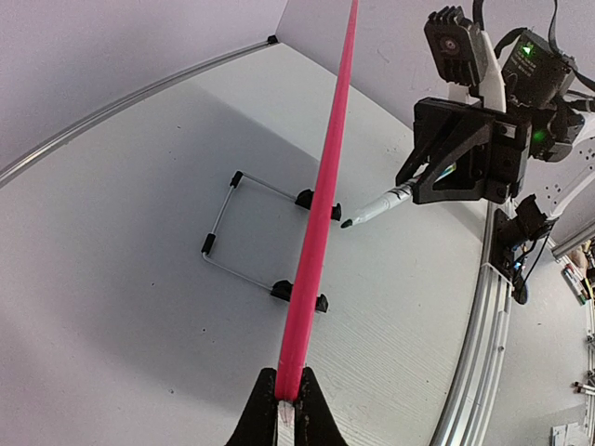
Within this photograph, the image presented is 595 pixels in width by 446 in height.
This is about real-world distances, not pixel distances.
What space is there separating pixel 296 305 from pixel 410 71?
0.79 meters

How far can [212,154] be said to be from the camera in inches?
19.35

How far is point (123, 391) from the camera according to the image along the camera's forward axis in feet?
0.90

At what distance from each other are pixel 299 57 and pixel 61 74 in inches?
23.67

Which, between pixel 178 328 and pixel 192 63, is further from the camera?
pixel 192 63

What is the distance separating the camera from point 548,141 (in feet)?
0.80

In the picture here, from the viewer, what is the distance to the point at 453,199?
21.2 cm

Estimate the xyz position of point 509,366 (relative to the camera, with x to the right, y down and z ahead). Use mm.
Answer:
(414, 281, 449)

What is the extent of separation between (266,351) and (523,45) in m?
0.42

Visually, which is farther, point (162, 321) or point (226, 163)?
point (226, 163)

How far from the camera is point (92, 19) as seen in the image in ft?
1.12

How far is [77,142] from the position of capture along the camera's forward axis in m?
0.42

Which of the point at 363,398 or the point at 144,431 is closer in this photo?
the point at 144,431

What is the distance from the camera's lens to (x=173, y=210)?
0.42 metres

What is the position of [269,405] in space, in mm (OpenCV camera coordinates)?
(-5, 47, 69)

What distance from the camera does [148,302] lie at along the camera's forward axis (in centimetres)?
33.8

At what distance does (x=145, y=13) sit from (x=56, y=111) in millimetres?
220
